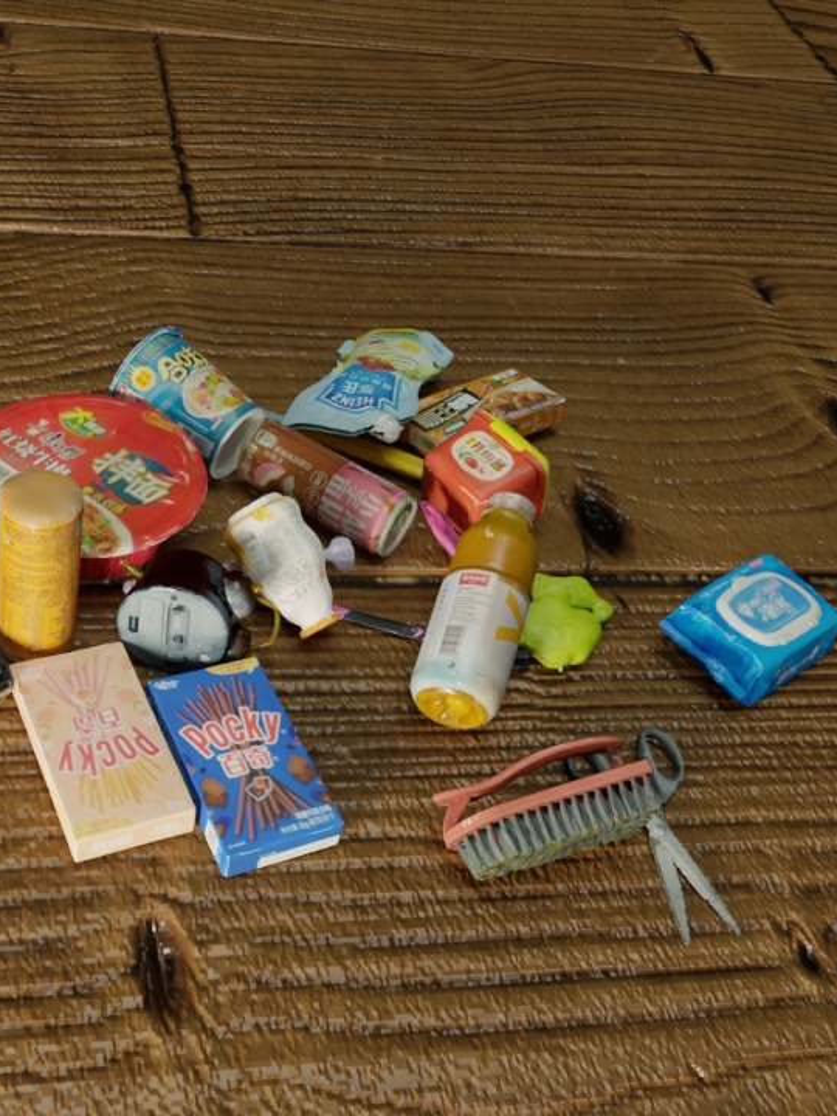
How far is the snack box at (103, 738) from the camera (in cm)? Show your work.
Opposite edges: (67, 652), (139, 846)
Actual size parallel to the image plane ≈ 14.1 cm
Size in pixels = √((139 − 67)² + (846 − 652)²) = 207 px
Focal length ≈ 1420 px
Distance = focal length × actual size ÷ size in pixels = 1420 × 14.1 ÷ 207 = 96.7 cm
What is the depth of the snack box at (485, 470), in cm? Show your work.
Opposite edges: (423, 470), (549, 470)
Actual size parallel to the image plane ≈ 10.6 cm
Size in pixels = 549 − 423 = 126 px
Distance = focal length × actual size ÷ size in pixels = 1420 × 10.6 ÷ 126 = 119.5 cm
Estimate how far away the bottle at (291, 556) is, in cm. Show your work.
Opposite edges: (249, 504), (325, 627)
Actual size parallel to the image plane ≈ 11.0 cm
Size in pixels = √((325 − 249)² + (627 − 504)²) = 145 px
Distance = focal length × actual size ÷ size in pixels = 1420 × 11.0 ÷ 145 = 107.7 cm
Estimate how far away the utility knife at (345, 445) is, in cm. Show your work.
Opposite edges: (266, 412), (423, 470)
Actual size parallel to the image plane ≈ 14.8 cm
Size in pixels = √((423 − 266)² + (470 − 412)²) = 167 px
Distance = focal length × actual size ÷ size in pixels = 1420 × 14.8 ÷ 167 = 125.8 cm
